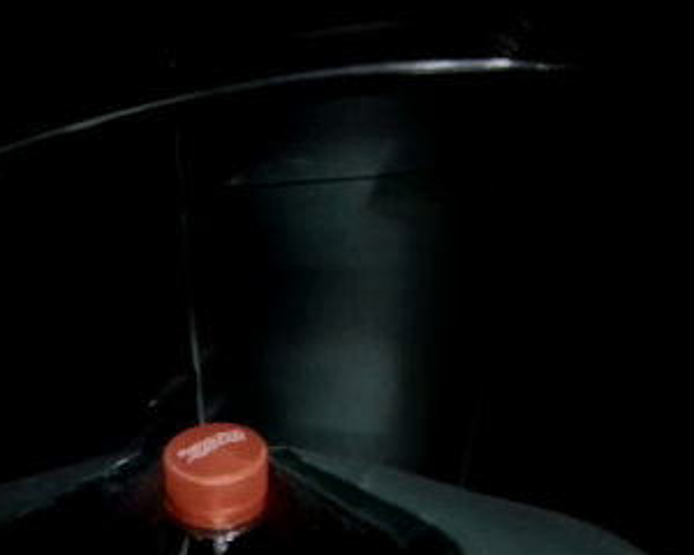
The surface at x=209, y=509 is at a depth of 7.4cm.
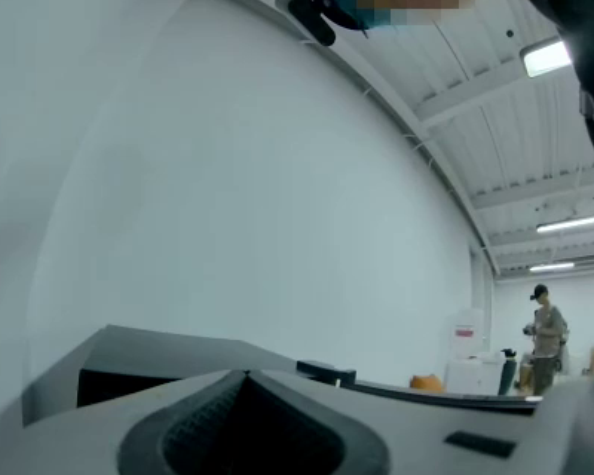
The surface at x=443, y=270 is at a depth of 188.1cm.
